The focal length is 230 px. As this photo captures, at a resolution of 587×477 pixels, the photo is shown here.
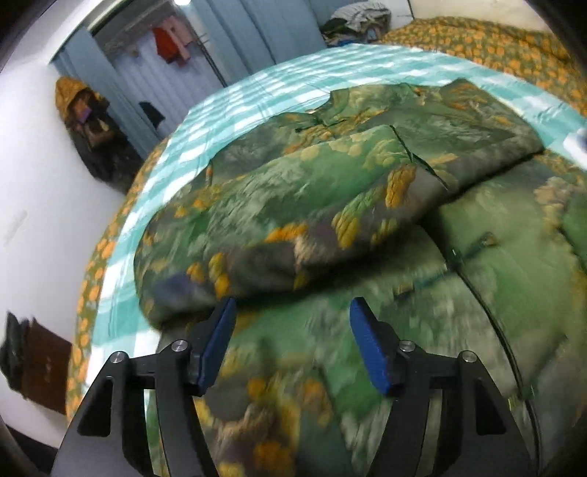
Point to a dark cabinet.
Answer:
(40, 370)

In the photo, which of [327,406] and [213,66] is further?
[213,66]

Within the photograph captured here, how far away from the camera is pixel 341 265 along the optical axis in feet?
0.509

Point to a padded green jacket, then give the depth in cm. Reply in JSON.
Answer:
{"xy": [477, 293], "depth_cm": 9.9}

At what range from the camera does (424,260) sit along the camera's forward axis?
0.425ft

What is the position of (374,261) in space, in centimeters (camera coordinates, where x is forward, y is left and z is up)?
(14.6, -5.5, -1.1)

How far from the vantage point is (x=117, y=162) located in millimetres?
1582

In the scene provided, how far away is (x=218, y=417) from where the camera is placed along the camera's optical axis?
0.111 meters

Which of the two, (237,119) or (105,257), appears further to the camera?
(237,119)

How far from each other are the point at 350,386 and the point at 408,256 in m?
0.089

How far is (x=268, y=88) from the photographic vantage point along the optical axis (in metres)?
0.776

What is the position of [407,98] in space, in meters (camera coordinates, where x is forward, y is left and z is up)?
(0.278, -0.187, 0.239)

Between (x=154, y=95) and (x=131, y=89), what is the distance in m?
0.470

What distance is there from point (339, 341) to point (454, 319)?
0.068 metres

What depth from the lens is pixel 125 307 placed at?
273 mm

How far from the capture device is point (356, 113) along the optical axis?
0.302m

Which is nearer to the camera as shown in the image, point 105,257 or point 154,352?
point 154,352

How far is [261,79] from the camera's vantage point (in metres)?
1.023

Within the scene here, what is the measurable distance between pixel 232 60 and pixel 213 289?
2358 millimetres
